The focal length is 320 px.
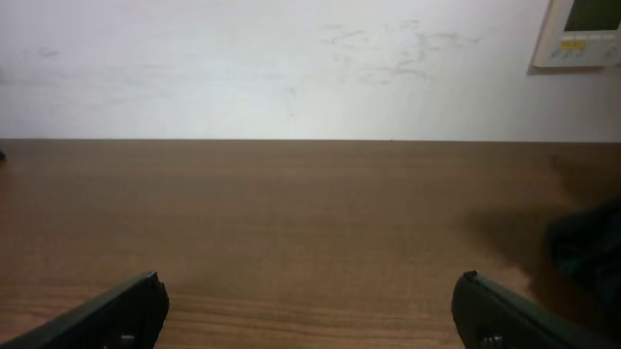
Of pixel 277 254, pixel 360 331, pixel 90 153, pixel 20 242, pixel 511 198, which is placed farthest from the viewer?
pixel 90 153

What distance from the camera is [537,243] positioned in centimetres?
35.5

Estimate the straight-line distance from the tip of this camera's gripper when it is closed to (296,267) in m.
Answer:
0.244

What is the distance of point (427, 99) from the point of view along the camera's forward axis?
22.89 inches

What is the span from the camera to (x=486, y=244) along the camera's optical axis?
0.356m

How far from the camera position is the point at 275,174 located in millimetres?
505

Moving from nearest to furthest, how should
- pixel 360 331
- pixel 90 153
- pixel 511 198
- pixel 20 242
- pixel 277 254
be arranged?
pixel 360 331 < pixel 277 254 < pixel 20 242 < pixel 511 198 < pixel 90 153

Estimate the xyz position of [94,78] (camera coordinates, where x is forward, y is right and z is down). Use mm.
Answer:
(597, -408, -183)

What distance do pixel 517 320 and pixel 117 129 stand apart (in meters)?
0.736

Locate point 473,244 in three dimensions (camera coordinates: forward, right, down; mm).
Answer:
(356, 189, 81)

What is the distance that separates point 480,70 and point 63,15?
73.9cm

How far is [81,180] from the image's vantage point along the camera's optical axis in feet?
1.643

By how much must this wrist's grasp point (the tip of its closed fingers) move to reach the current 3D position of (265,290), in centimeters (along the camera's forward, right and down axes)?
(20.9, -4.1, 7.8)

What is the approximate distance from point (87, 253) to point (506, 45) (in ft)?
2.250

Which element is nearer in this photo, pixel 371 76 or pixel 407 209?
pixel 407 209

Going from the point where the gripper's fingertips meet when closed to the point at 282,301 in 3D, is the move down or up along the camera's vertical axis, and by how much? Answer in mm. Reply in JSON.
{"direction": "down", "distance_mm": 85}

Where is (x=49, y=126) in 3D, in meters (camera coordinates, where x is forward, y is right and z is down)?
(0.651, -0.541, -0.098)

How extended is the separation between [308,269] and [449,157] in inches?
14.27

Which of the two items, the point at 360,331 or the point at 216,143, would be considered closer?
the point at 360,331

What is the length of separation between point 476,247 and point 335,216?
0.545 feet

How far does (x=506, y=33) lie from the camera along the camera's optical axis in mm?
521

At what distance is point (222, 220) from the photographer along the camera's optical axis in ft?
1.322

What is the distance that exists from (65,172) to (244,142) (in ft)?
1.004

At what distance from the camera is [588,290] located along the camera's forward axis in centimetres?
29.2

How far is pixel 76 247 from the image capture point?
363 mm

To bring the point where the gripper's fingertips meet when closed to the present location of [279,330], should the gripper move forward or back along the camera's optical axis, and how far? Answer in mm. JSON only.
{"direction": "forward", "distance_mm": 173}

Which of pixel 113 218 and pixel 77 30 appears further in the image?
pixel 77 30
